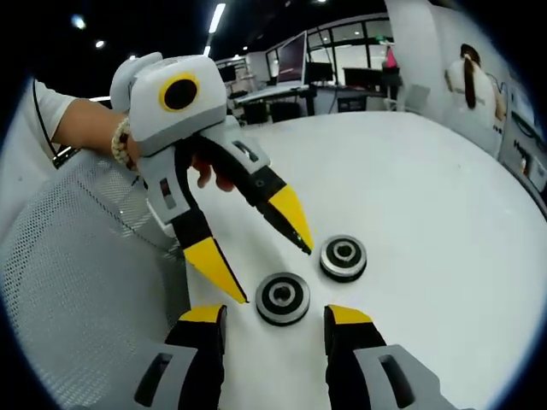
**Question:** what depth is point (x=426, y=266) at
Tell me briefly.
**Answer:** About 13.2 cm.

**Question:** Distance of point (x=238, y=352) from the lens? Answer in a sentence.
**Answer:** I'd say 11.0 cm.

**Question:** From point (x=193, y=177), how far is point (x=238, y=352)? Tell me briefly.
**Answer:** Straight line: 32.3 cm.

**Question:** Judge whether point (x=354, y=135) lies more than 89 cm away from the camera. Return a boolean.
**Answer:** False

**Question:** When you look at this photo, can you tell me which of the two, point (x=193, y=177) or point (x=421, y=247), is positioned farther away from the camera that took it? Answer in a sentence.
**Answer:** Point (x=193, y=177) sits farther back.

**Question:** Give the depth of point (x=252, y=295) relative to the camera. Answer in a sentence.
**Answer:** It's about 14.7 cm away.

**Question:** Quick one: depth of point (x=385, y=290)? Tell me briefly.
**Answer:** About 12.9 cm.

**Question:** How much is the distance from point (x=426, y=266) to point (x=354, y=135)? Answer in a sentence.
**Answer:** They're about 37.0 cm apart.

